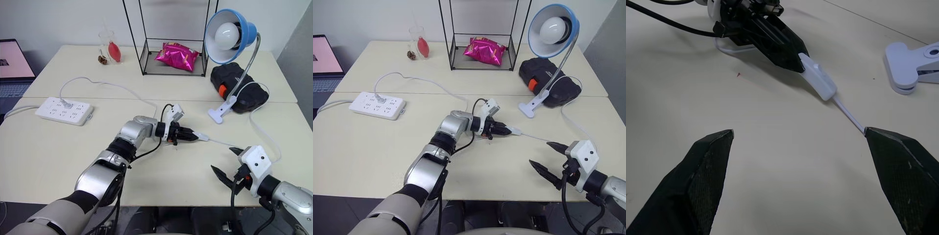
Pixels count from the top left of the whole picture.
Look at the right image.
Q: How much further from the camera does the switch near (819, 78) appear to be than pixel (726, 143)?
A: about 107 millimetres
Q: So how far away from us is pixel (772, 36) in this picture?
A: about 201 millimetres
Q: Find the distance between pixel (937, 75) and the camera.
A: about 230 millimetres
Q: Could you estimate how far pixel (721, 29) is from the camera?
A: about 200 millimetres
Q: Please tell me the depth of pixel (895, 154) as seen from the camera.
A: about 76 millimetres
